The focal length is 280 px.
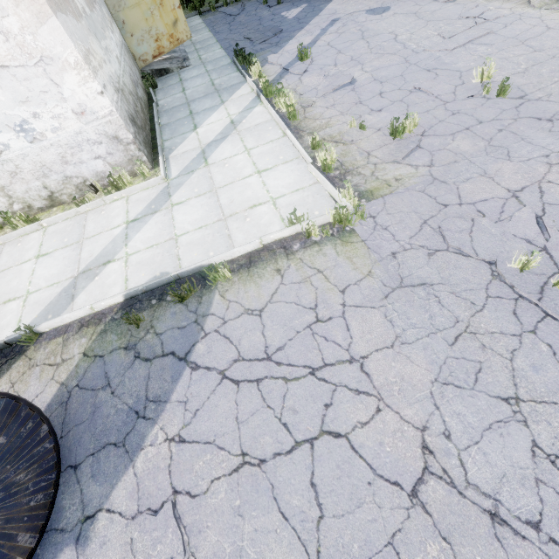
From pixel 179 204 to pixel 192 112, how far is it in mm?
4274

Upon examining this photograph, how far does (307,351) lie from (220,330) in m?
1.30

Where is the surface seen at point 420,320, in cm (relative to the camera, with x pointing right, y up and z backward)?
(179, -53, -354)

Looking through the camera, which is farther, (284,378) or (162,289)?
(162,289)

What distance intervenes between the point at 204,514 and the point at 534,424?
11.3 ft

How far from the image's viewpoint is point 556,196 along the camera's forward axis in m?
4.18

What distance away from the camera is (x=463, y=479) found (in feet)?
8.62

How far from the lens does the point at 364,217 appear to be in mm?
4707

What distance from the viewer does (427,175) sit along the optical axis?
195 inches

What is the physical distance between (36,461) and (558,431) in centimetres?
542

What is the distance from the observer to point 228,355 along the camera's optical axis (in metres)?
3.80

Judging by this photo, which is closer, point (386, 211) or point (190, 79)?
point (386, 211)

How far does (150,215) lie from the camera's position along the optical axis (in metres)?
5.93

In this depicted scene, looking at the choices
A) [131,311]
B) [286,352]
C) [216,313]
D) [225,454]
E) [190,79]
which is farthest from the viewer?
[190,79]

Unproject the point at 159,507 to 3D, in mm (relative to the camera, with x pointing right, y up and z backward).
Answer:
(-1282, -2429, -2984)

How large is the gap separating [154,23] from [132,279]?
10.9m

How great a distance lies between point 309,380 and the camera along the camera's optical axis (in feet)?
11.2

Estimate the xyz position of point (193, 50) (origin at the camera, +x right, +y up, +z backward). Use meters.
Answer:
(-3.66, 9.77, -11.91)

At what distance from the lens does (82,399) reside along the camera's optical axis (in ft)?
12.7

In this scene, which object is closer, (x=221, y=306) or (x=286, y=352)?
(x=286, y=352)

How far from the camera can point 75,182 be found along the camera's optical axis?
6621 millimetres

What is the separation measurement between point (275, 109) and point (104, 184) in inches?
188

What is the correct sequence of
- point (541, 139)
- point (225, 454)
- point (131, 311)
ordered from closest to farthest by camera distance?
point (225, 454), point (131, 311), point (541, 139)
